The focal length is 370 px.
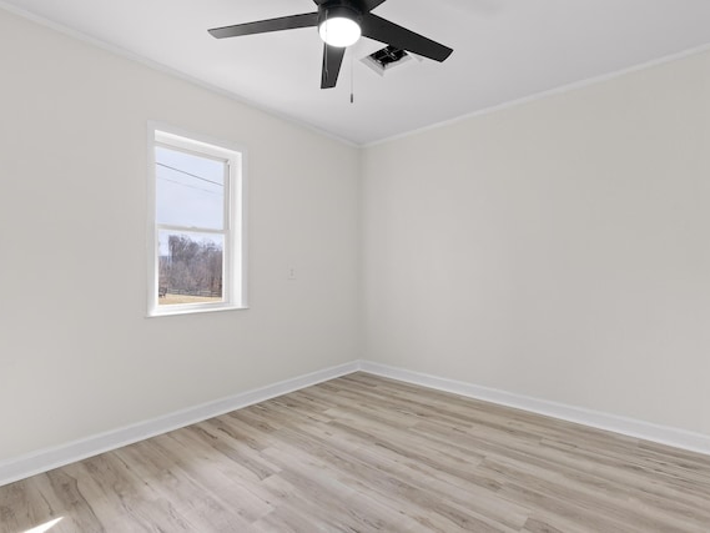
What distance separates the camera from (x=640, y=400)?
281cm

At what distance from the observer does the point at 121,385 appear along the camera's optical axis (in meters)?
2.62

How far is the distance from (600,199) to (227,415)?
3527 millimetres

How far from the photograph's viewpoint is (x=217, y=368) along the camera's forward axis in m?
3.20

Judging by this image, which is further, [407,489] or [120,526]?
[407,489]

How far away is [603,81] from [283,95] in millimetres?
2598

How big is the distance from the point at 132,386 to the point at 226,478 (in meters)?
1.05

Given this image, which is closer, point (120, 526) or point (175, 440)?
point (120, 526)

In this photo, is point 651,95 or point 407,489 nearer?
point 407,489

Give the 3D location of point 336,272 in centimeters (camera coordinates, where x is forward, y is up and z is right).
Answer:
(434, -7, -22)

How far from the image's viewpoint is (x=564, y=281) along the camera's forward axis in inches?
124

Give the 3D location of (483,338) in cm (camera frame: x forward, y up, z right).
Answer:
(361, -70, 123)

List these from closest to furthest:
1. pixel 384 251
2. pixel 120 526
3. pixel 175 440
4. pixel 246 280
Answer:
pixel 120 526, pixel 175 440, pixel 246 280, pixel 384 251

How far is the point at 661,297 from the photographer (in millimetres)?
2731

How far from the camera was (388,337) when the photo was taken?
435cm

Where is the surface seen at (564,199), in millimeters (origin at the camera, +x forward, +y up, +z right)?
(3144, 563, 1749)

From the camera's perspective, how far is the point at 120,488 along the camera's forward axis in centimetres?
209

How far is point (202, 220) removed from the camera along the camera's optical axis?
3.22 metres

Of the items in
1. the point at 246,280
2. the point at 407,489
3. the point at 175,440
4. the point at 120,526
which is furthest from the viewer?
the point at 246,280

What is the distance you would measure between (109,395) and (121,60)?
2.37 meters

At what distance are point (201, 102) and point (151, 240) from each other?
4.04 ft

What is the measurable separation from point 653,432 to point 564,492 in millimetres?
1174

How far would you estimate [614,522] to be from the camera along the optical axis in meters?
1.88
